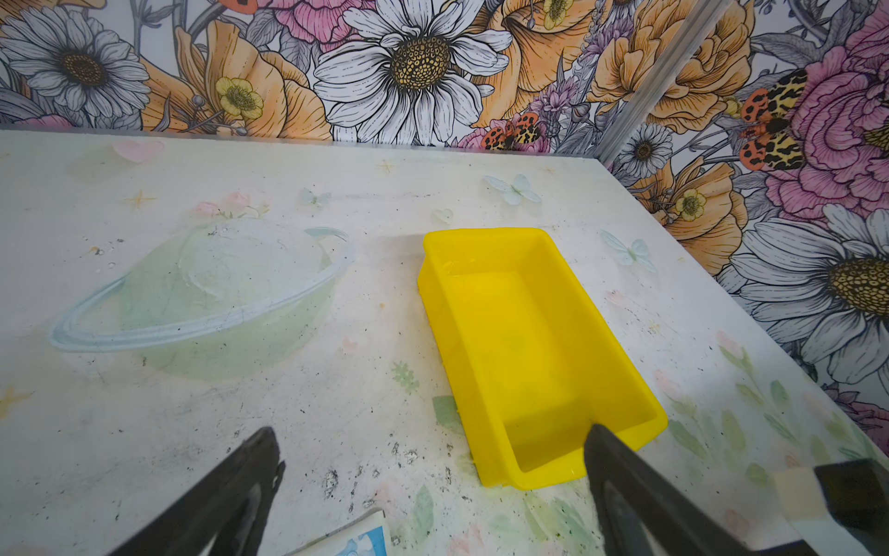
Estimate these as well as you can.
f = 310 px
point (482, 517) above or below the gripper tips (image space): Below.
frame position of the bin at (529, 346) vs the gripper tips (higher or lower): Higher.
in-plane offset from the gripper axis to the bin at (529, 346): 0.121 meters right, 0.168 meters down.
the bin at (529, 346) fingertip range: 0.320 meters.
